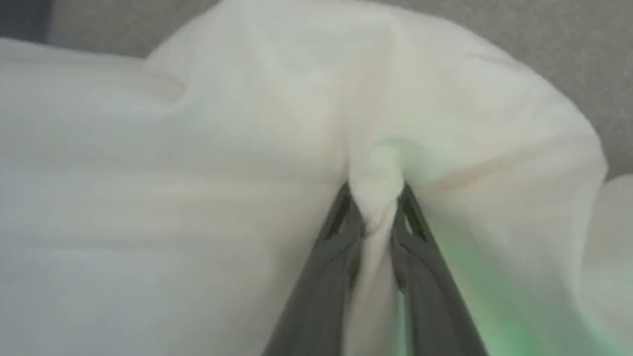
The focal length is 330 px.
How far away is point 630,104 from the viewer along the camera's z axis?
10.1cm

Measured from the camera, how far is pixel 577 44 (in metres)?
0.10

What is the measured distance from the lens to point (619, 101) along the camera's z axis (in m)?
0.10

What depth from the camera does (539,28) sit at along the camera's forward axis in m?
0.10

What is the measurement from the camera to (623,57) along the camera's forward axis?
0.339 feet

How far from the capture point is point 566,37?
10.4cm

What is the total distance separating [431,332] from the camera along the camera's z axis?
60mm
